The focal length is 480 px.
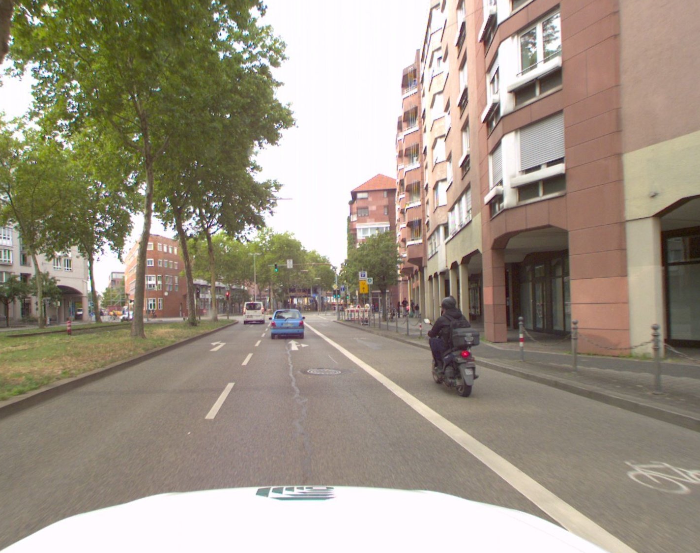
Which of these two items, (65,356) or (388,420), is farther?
(65,356)

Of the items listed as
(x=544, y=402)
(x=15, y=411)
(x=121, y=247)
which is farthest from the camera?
(x=121, y=247)

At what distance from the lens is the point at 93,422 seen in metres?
5.70

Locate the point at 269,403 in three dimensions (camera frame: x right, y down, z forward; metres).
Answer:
(-1.29, 1.94, 7.15)

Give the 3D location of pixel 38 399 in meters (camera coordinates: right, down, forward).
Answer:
(-5.02, 1.95, 6.97)

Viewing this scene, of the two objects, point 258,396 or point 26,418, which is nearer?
point 26,418

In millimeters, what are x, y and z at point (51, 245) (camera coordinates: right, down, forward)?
(-29739, -3037, 43959)

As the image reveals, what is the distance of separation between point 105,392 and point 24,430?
242 centimetres

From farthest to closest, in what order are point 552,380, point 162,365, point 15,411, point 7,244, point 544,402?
point 7,244 → point 162,365 → point 552,380 → point 544,402 → point 15,411

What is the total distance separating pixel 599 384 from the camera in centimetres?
859

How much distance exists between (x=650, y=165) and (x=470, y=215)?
1045 centimetres

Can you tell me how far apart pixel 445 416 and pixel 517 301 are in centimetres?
1824

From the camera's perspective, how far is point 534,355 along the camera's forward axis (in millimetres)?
12592

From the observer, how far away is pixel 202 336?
22865 millimetres

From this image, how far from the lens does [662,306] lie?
11519 mm

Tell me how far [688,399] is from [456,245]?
17220 mm

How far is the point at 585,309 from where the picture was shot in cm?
1266

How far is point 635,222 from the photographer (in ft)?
38.8

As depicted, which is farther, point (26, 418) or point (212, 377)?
point (212, 377)

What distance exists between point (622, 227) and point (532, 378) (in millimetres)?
4431

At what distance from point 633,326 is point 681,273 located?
3093mm

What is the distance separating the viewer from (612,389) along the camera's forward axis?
323 inches

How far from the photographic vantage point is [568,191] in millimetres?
13110
